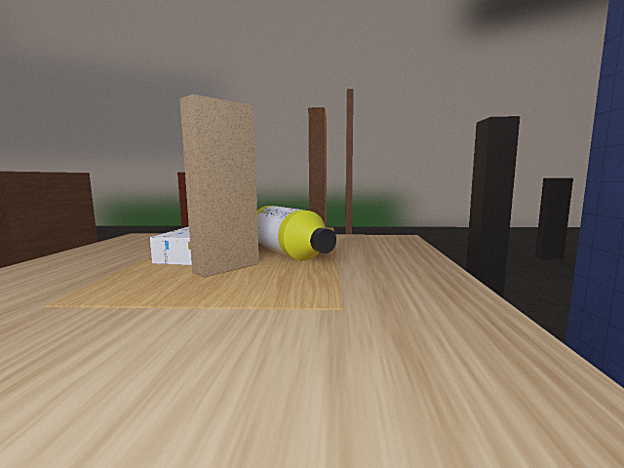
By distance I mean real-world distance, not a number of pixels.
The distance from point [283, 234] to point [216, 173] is 11 cm.
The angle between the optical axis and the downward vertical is 80°.
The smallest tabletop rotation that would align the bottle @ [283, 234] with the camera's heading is 34°.
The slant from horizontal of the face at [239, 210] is 90°.
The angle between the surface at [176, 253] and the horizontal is 90°.
